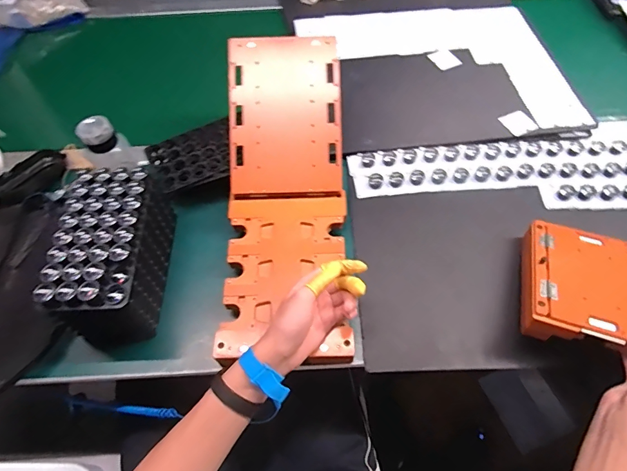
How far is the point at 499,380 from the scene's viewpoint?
3.566ft

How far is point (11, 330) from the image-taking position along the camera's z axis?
527mm

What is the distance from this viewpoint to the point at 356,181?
0.652 metres

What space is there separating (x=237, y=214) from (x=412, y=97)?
39.3cm

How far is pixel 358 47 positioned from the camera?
787mm

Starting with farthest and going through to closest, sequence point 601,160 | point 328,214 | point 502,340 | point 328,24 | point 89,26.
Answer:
point 89,26
point 328,24
point 601,160
point 328,214
point 502,340

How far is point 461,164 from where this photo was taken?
0.662 metres

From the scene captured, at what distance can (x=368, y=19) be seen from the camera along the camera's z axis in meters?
0.819

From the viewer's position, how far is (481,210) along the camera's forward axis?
0.624 meters

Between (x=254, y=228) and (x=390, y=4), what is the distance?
2.070 ft

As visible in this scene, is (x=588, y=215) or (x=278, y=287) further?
(x=588, y=215)

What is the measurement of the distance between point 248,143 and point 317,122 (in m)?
0.105

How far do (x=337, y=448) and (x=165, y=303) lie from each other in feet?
1.098

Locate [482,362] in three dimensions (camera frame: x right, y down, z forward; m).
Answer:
(0.210, 0.157, 0.507)

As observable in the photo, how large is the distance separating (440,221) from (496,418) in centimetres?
61.6

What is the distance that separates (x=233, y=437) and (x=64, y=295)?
23.9 cm

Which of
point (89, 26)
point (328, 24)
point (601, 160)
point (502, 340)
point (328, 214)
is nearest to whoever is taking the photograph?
point (502, 340)

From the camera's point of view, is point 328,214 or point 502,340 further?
point 328,214

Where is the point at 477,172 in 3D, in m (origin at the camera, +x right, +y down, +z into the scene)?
(0.260, -0.100, 0.649)

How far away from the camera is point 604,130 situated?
686 mm

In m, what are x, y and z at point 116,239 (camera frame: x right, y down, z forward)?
(-0.230, 0.005, 0.479)

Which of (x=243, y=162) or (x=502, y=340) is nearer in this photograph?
(x=502, y=340)

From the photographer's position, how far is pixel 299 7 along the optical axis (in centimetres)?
92.4
